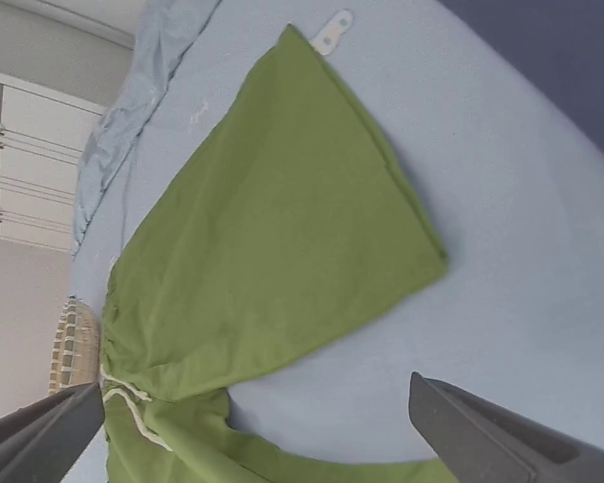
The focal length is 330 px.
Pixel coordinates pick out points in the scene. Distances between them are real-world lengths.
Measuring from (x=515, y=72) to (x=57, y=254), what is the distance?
2789 mm

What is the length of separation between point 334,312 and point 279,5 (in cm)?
32.3

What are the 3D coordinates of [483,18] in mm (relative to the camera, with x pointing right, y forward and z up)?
(100, 144, 113)

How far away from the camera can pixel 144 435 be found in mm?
284

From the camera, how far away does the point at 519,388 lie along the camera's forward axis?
0.113 m

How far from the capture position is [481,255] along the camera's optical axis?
0.446ft

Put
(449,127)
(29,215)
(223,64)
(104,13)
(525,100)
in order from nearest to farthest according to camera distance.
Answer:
1. (525,100)
2. (449,127)
3. (223,64)
4. (104,13)
5. (29,215)

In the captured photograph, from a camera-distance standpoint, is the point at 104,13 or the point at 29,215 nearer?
the point at 104,13

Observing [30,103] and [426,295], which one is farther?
[30,103]

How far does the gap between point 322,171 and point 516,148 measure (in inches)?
4.54

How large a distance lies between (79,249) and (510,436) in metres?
1.389

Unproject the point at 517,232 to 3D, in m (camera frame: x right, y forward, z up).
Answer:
(0.089, 0.126, 0.003)

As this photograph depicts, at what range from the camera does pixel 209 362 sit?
0.769 feet

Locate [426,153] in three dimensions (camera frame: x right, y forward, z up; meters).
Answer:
(0.065, 0.165, 0.044)

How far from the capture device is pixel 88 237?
0.967 m

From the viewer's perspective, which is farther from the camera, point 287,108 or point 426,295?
point 287,108

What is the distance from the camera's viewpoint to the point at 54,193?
154.7 cm

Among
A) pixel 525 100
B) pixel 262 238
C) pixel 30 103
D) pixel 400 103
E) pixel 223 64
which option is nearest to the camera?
pixel 525 100

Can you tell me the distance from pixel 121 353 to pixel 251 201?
296 mm

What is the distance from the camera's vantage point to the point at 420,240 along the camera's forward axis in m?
0.148

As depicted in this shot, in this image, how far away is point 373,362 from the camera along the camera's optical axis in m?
0.162

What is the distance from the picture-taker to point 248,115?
0.945 feet

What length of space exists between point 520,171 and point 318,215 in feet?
0.373
